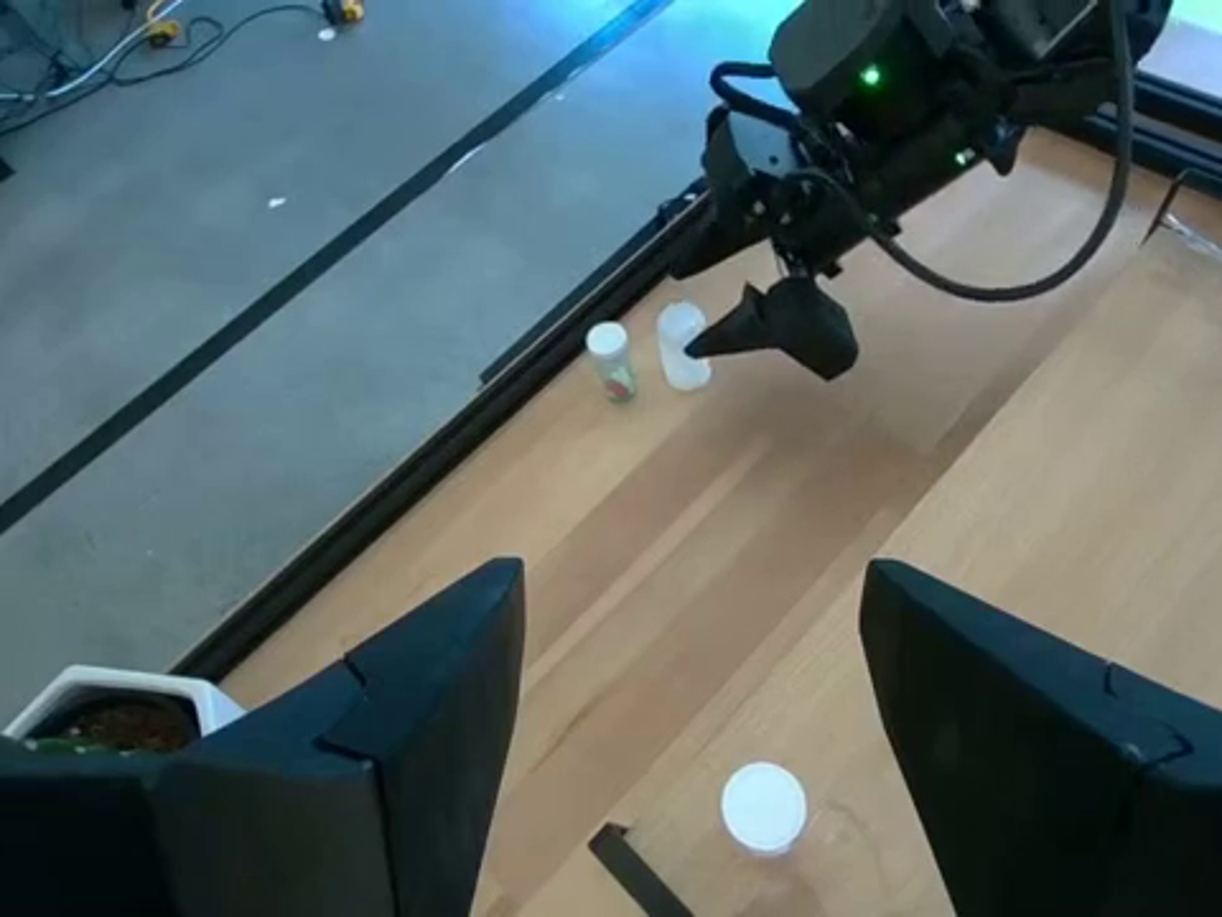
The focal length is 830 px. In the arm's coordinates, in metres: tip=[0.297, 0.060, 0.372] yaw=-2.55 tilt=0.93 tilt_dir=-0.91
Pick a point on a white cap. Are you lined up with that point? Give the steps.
White cap: pixel (765, 798)
Spot straight below the gripper: (706, 861)
Gap right in the picture ≈ 0.020 m
Gap up in the picture ≈ 0.010 m
Picture right, in the arm's axes = (cos(yaw), sin(yaw)) = (cos(-2.55), sin(-2.55)) = (-0.830, -0.558)
Picture up, in the arm's axes = (-sin(yaw), cos(yaw)) = (0.558, -0.830)
Move = gap right × picture right + gap up × picture up = 0.020 × (-0.830, -0.558) + 0.010 × (0.558, -0.830) = (-0.011, -0.019) m
New position = tip + move = (0.297, 0.060) + (-0.011, -0.019) = (0.286, 0.041) m
Length of the move = √((-0.011)² + (-0.019)²) = 0.022 m
Lined up (within 0.02 m)? 0.022 ≥ 0.02, so no
